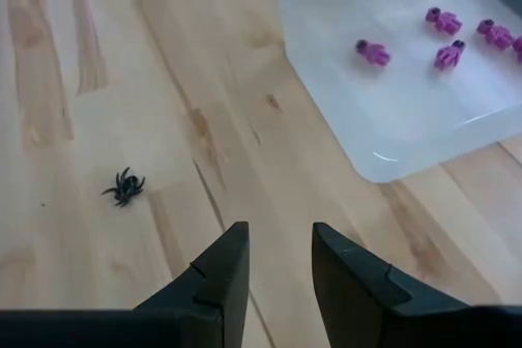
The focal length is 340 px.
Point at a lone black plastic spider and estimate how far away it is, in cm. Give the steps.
Location: (122, 186)
Edges: (115, 199), (135, 176)
Size in the image = √((135 − 115)² + (199 − 176)²) = 30 px
Actual size ≈ 2.4 cm
Distance = focal length × actual size / size in the image = 340 × 2.4 / 30 = 27.2 cm
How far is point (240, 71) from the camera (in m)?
0.318
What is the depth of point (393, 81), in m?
0.302
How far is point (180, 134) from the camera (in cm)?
28.7
